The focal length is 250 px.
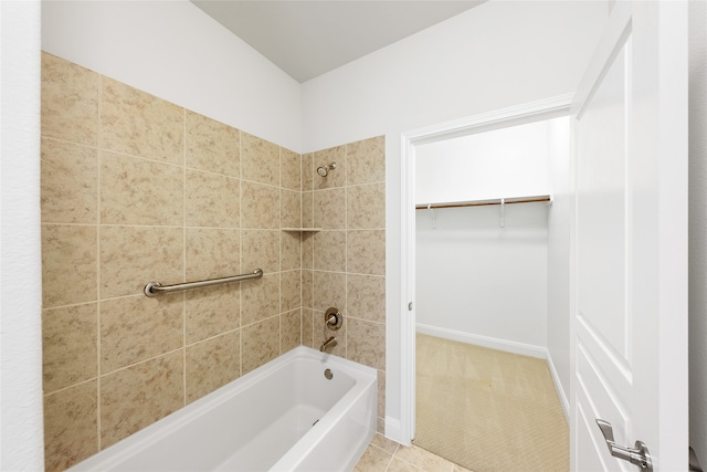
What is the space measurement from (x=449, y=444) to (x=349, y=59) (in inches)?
101

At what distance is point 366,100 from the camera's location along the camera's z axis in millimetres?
1684

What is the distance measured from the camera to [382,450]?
148cm

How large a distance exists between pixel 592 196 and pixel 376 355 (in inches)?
54.0

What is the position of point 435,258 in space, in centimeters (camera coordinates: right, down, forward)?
(100, 27, 303)

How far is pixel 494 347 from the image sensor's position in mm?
2678

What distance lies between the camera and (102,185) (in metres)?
1.01

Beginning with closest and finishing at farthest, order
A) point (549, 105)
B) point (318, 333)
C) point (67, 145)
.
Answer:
1. point (67, 145)
2. point (549, 105)
3. point (318, 333)

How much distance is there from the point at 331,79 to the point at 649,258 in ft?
6.40

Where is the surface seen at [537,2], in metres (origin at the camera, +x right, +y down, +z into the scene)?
(0.87, -1.10, 1.18)

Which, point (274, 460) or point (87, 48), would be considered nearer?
point (87, 48)

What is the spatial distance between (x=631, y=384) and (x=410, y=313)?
1.05 metres

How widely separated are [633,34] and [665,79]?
205mm

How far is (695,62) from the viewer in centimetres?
50

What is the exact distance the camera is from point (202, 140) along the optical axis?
1349mm

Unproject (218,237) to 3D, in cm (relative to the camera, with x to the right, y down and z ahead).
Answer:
(-77, 1, 142)

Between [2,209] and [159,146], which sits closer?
[2,209]

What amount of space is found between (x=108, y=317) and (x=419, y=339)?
2.78 metres

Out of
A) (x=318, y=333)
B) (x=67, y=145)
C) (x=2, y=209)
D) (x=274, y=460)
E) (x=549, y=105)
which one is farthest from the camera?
(x=318, y=333)

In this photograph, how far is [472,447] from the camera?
1496mm

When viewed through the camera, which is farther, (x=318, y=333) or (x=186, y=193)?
(x=318, y=333)

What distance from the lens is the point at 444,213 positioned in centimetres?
296

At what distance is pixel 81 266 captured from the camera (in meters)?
0.96
